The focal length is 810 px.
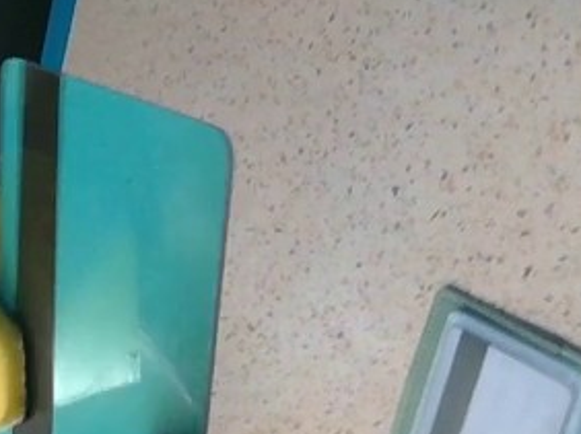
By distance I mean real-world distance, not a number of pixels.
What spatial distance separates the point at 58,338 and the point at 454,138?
265 millimetres

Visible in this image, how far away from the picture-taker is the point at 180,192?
7.9 cm

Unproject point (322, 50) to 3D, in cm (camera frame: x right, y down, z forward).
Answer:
(1.5, -8.4, 40.9)

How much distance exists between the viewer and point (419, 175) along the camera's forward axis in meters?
0.36

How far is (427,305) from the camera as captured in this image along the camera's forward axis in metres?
0.35

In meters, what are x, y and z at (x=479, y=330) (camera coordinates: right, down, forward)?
(0.071, 0.043, 0.326)

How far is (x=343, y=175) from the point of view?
1.297 feet

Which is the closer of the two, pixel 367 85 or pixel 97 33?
pixel 367 85

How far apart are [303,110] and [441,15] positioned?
9.1 cm

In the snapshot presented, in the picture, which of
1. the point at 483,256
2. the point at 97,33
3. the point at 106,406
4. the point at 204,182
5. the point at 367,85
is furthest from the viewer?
the point at 97,33

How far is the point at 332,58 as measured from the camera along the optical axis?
0.40 meters

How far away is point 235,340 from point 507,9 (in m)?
0.23

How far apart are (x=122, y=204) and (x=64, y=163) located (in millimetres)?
12

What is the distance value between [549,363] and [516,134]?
8.6 cm

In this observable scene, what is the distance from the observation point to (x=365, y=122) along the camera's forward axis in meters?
0.39

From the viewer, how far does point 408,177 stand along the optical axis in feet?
1.19

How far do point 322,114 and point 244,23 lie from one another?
9.0cm

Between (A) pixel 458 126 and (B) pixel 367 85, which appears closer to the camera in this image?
(A) pixel 458 126

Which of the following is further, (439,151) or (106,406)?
(439,151)

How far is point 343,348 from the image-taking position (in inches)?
15.37

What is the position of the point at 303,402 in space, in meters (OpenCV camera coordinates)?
(0.006, 0.092, 0.409)

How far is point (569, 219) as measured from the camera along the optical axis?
1.008 feet

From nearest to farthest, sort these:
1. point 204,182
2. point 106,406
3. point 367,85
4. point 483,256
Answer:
point 204,182, point 106,406, point 483,256, point 367,85
